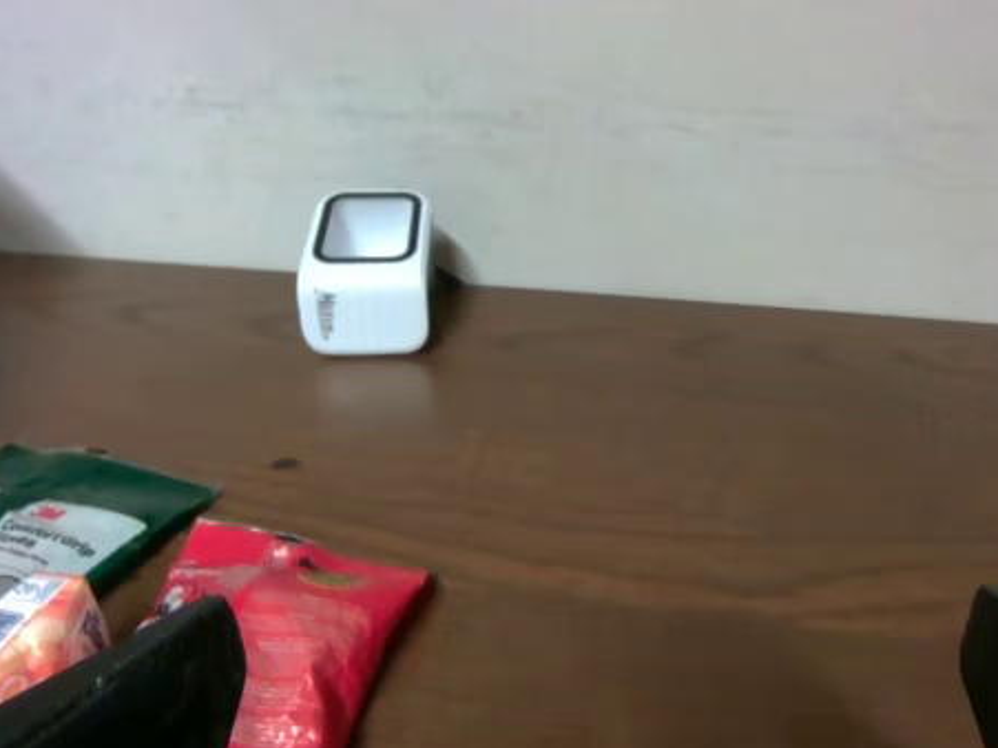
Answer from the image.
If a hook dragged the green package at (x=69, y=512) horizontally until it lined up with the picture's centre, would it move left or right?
right

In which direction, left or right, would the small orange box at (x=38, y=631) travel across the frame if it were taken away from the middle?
left

